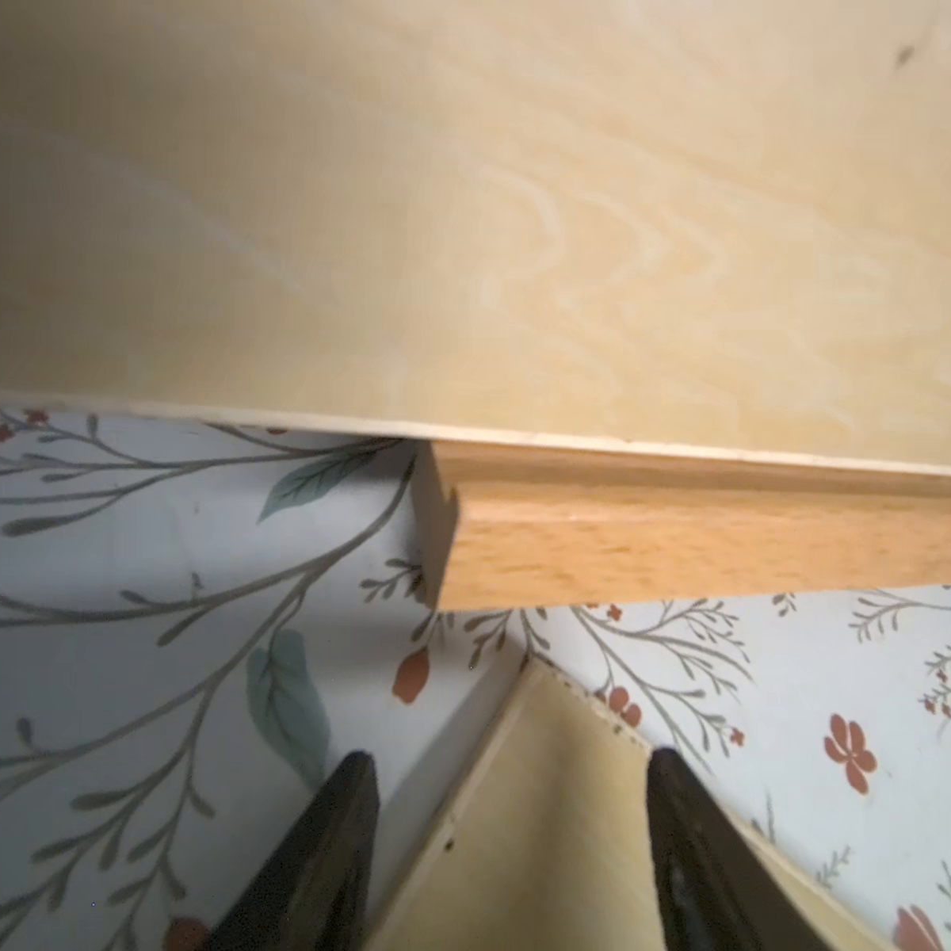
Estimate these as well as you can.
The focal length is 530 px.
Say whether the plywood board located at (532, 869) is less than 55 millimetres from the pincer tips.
yes
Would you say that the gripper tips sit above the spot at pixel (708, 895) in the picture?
yes
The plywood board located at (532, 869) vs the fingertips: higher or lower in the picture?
lower
